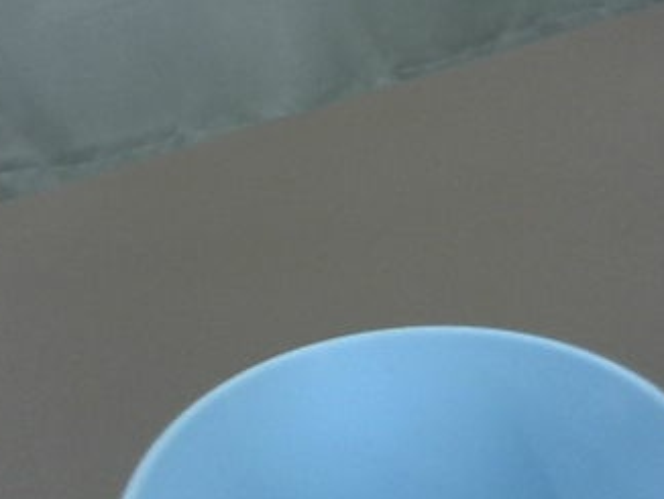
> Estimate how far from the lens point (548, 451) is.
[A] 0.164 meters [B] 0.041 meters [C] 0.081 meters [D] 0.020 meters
[A]
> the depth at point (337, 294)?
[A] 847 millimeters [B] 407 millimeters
[B]
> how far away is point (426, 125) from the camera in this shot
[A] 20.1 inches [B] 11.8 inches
[A]
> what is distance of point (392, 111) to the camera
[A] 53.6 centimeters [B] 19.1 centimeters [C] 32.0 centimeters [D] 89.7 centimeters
[A]
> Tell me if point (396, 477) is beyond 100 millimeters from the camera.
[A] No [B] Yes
[B]
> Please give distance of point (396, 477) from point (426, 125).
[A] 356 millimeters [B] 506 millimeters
[A]
